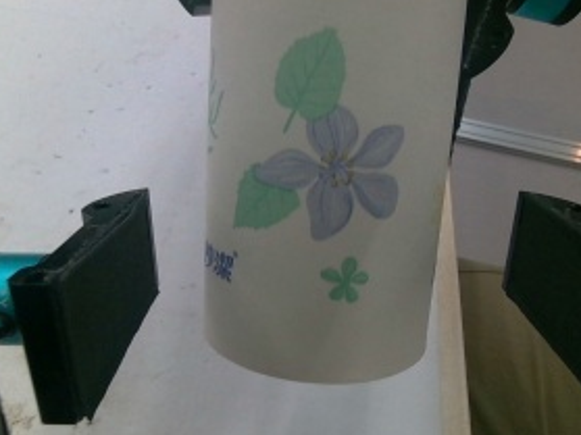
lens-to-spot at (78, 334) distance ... 7 centimetres
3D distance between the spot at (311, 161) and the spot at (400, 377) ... 16 centimetres
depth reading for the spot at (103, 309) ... 8 centimetres
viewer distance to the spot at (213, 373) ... 20 centimetres
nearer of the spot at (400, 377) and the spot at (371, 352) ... The spot at (371, 352)
